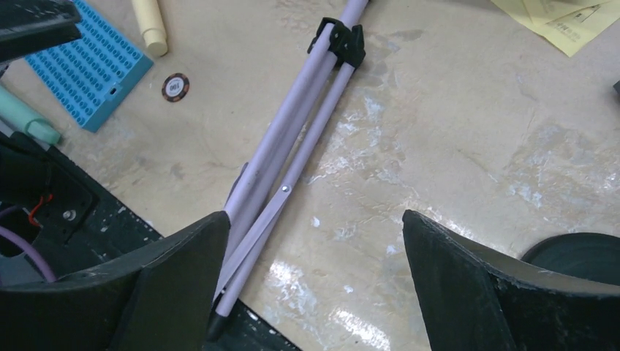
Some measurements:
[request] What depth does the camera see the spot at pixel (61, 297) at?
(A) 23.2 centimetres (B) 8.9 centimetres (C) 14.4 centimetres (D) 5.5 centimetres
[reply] (D) 5.5 centimetres
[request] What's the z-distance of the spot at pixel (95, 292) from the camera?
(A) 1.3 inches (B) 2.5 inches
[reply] (B) 2.5 inches
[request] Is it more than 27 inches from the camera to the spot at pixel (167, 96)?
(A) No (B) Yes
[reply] (A) No
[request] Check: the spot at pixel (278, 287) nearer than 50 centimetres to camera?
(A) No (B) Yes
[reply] (B) Yes
